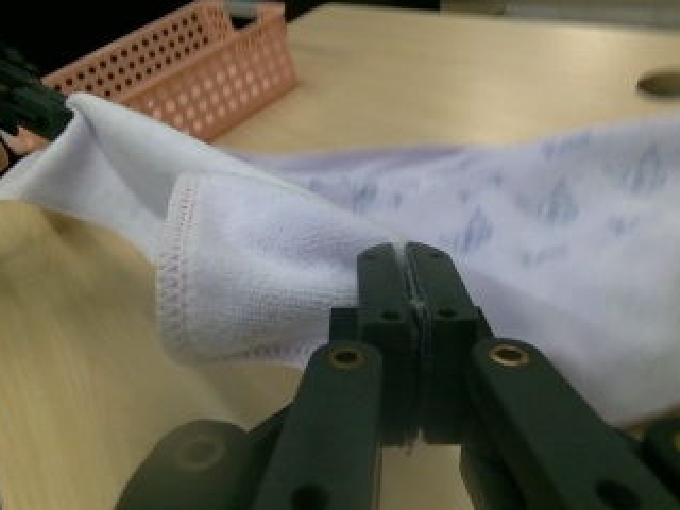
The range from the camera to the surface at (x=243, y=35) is 47 centimeters.
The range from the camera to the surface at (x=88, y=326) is 34 centimeters.
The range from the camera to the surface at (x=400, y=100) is 45 centimeters.
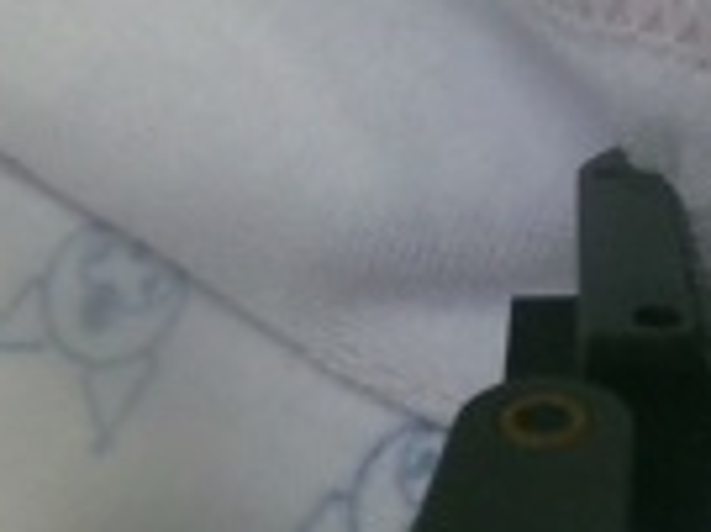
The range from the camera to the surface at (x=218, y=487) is 12 centimeters.
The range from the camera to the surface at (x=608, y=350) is 8 centimeters.
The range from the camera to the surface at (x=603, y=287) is 8 centimeters.
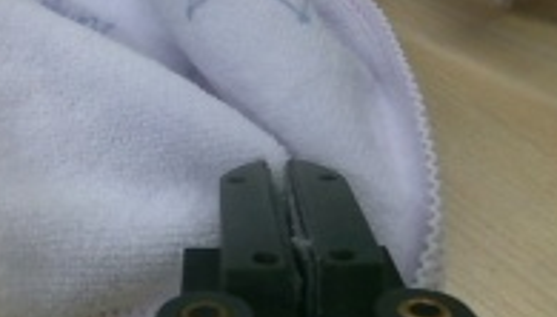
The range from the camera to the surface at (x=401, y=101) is 13 centimeters.
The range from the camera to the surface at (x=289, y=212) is 10 centimeters.
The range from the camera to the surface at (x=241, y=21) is 13 centimeters.
